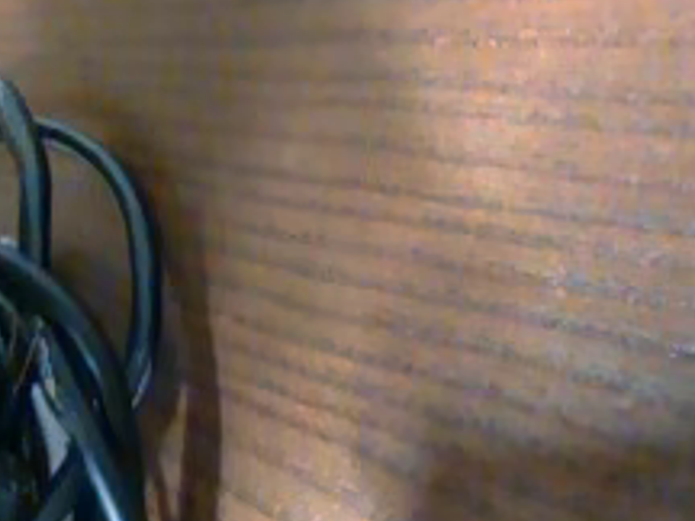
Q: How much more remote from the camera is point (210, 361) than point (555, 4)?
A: 34 millimetres.
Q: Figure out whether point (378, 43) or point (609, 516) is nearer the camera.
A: Point (609, 516).
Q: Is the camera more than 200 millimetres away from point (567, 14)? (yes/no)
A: No.
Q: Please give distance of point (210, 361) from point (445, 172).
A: 45 millimetres.
